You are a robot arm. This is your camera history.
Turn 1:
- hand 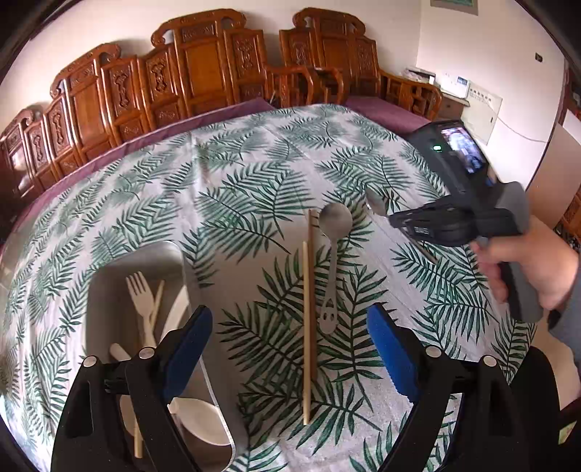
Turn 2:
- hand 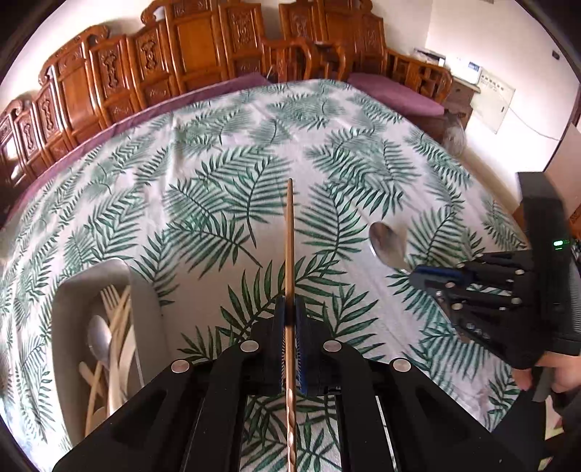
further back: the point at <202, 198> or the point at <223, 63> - The point at <223, 63>
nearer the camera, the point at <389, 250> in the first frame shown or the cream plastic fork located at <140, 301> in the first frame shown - The cream plastic fork located at <140, 301> in the first frame shown
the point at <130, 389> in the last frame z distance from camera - 12.6 cm
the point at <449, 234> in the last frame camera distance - 23.3 cm
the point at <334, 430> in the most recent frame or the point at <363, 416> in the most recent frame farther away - The point at <334, 430> in the most recent frame
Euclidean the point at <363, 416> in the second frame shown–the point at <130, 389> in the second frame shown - 19.3 cm
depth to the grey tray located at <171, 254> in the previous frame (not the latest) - 20.3 cm
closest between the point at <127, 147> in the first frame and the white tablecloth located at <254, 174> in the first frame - The white tablecloth located at <254, 174> in the first frame
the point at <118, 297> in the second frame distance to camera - 17.6 cm
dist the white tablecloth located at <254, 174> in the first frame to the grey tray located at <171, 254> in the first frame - 21.4 cm
